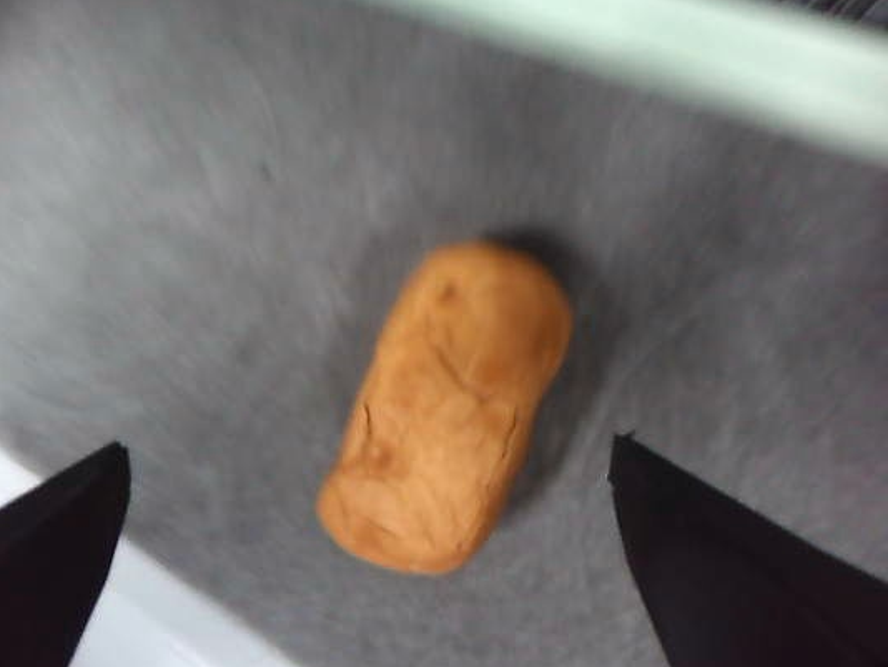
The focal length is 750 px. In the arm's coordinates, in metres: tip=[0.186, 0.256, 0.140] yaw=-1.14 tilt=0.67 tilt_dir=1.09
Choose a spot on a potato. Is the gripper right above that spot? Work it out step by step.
Potato: at (448, 406)
Where the gripper would land: (489, 441)
Offset right in the image ≈ -0.009 m
Offset up in the image ≈ 0.009 m
Image right, in the arm's axes = (cos(yaw), sin(yaw)) = (cos(-1.14), sin(-1.14)) = (0.418, -0.909)
Image up, in the arm's axes = (-sin(yaw), cos(yaw)) = (0.909, 0.418)
Move = offset right × image right + offset up × image up = -0.009 × (0.418, -0.909) + 0.009 × (0.909, 0.418) = (0.004, 0.012) m
Goal = tip + move = (0.186, 0.256) + (0.004, 0.012) = (0.190, 0.268) m
Distance to move = √(0.004² + 0.012²) = 0.013 m
Lined up (within 0.02 m)? 0.013 < 0.02, so yes
